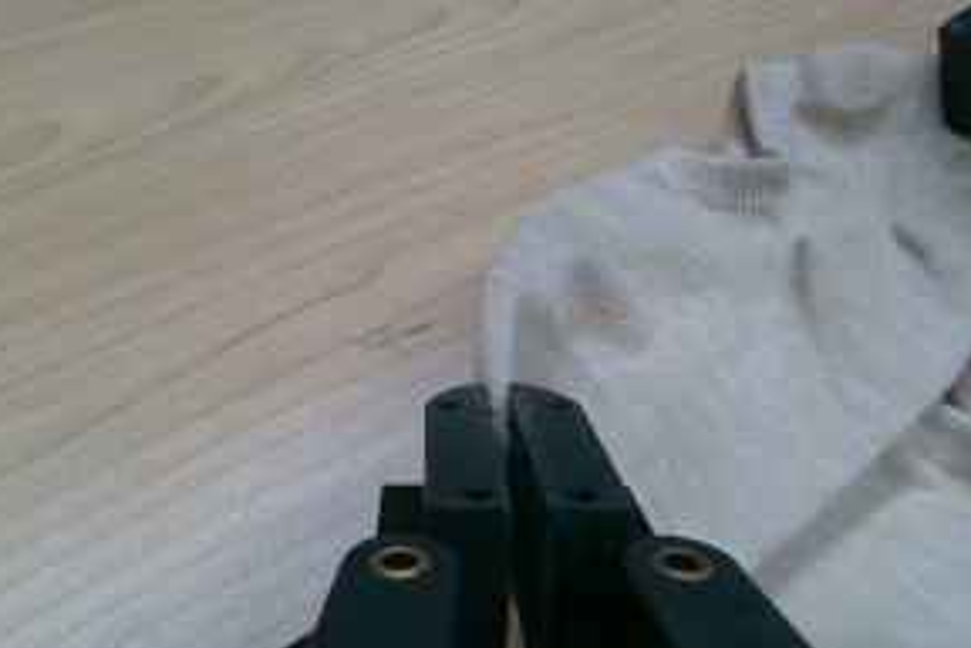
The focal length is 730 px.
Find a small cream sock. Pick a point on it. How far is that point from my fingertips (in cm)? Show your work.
Where the fingertips would meet: pixel (487, 454), depth ≈ 11.4 cm
Small cream sock: pixel (750, 295), depth ≈ 16.9 cm
Ahead = object depth − fingertip depth = 16.9 − 11.4 = 5.5 cm
Right of the fingertips ≈ 6.5 cm
Down from the fingertips ≈ -3.3 cm
Distance = √(ahead² + right² + down²) = √(5.5² + 6.5² + (-3.3)²) = 9.1 cm
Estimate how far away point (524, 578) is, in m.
0.09
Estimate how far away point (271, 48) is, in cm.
23.2
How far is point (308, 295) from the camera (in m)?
0.17
